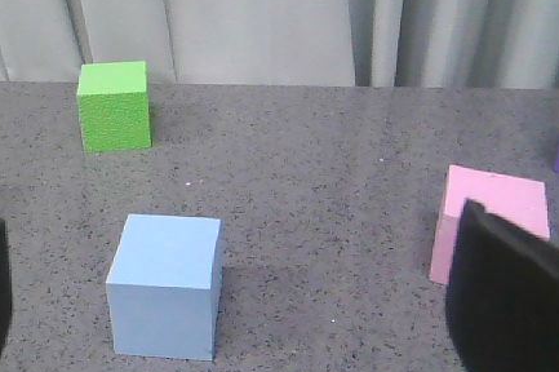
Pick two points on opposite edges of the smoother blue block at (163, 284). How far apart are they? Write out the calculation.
True size ≈ 8.3 cm
Edge pixels: (159, 355), (167, 216)
Size in the image = sqrt((167 - 159)^2 + (355 - 216)^2) = 139 px
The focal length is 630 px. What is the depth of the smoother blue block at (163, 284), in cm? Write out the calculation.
Distance = focal length * true size / size in the image = 630 * 8.3 / 139 = 37.6 cm
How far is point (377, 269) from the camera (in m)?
0.45
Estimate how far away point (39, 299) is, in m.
0.43
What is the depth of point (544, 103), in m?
0.65
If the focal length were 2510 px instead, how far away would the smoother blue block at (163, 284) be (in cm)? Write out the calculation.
Distance = focal length * true size / size in the image = 2510 * 8.3 / 139 = 149.9 cm
